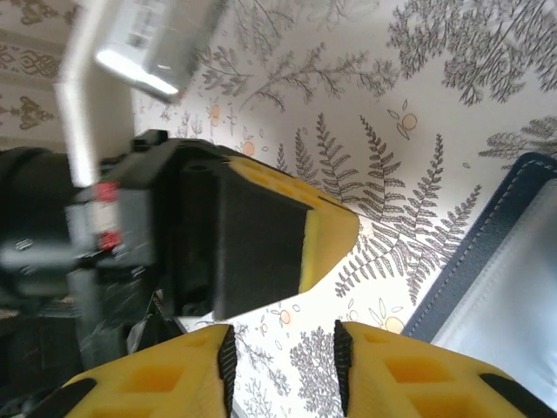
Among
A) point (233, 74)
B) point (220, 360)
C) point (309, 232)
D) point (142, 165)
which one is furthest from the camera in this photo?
point (233, 74)

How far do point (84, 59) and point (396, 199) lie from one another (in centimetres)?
13.8

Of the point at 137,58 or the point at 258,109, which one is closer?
the point at 137,58

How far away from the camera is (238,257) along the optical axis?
0.122 meters

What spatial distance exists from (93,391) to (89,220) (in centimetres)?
4.8

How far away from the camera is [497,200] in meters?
0.126

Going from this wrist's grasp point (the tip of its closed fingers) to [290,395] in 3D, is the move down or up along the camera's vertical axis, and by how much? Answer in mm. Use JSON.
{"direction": "down", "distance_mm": 90}

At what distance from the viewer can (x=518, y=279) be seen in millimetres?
123

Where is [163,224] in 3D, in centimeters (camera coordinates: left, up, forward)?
(3.7, -0.5, 10.7)

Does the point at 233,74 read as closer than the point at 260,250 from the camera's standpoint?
No

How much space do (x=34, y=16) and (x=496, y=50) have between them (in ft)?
1.837

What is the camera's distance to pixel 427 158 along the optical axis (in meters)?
0.153

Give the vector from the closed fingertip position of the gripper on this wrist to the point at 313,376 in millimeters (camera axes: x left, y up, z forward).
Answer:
(-19, -69, 117)

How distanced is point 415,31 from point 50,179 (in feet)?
0.537

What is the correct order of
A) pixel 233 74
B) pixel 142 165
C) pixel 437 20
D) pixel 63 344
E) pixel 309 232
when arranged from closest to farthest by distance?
pixel 142 165
pixel 309 232
pixel 437 20
pixel 233 74
pixel 63 344

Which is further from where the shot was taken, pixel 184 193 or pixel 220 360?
pixel 184 193

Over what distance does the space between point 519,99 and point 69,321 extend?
0.358 metres

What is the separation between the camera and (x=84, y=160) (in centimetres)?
10.8

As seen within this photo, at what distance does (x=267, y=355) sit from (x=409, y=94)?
194 millimetres

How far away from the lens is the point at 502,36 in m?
0.130

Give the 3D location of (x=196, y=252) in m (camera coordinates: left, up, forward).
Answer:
(0.031, -0.016, 0.126)

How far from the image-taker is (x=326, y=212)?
0.418 feet

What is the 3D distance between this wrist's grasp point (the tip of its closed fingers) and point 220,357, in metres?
0.021

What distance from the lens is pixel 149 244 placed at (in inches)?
3.71

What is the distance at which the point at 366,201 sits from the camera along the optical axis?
17.8 cm

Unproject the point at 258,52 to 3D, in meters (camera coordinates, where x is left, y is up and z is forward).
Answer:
(0.016, 0.111, 0.241)

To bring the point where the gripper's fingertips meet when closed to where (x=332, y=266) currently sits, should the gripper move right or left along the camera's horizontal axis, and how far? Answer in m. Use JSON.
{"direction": "right", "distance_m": 0.021}
